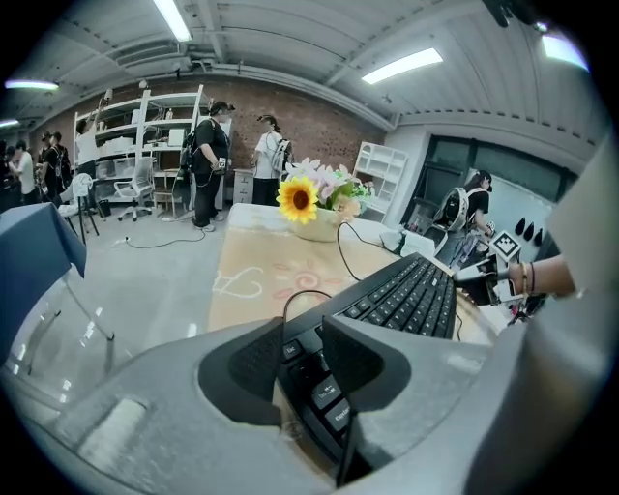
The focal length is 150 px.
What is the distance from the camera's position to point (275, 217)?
0.42 metres

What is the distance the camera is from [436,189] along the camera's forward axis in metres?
2.23

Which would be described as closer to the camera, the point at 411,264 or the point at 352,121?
the point at 411,264

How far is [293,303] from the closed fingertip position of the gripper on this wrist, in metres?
0.07

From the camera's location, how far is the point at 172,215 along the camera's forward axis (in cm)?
176.1

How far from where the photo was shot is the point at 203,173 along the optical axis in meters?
1.31

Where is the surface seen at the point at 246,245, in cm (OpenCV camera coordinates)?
(-10.9, 0.5, 25.7)

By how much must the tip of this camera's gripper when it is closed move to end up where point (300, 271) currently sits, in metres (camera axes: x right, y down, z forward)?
(-0.017, -0.007, 0.121)

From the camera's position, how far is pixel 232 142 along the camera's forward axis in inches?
86.96

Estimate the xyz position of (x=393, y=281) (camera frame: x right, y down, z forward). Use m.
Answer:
(0.111, 0.050, 0.166)

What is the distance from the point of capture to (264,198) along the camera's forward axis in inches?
83.02

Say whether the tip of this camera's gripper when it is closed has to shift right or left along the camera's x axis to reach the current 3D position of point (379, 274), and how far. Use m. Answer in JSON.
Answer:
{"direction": "right", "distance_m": 0.092}

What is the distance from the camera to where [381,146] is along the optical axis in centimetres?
249.7

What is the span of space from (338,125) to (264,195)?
88.44 inches

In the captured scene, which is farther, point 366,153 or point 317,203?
point 366,153

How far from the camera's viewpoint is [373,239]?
46.8cm

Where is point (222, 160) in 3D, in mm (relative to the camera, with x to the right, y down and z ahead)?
(-887, -887, 1321)

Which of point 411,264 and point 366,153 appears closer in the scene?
point 411,264

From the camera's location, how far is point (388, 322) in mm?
124

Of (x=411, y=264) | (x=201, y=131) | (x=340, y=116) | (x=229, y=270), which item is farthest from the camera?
(x=340, y=116)

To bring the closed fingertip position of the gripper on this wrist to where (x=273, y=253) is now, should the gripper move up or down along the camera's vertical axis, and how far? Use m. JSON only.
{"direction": "up", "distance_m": 0.033}

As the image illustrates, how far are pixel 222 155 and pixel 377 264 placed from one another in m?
1.79

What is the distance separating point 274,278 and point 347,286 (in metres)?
0.12

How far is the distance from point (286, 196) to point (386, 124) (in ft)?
12.22

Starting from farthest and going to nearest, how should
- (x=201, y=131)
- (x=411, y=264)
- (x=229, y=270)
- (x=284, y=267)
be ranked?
1. (x=201, y=131)
2. (x=411, y=264)
3. (x=284, y=267)
4. (x=229, y=270)

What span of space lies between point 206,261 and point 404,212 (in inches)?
139.86

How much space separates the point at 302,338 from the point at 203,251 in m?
1.57
